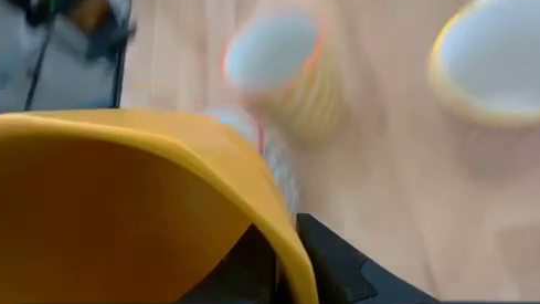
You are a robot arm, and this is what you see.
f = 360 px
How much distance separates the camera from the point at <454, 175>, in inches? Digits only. 11.2
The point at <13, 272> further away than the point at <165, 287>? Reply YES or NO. NO
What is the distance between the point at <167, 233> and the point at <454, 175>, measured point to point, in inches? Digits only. 9.3
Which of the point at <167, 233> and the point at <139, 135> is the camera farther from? point at <167, 233>
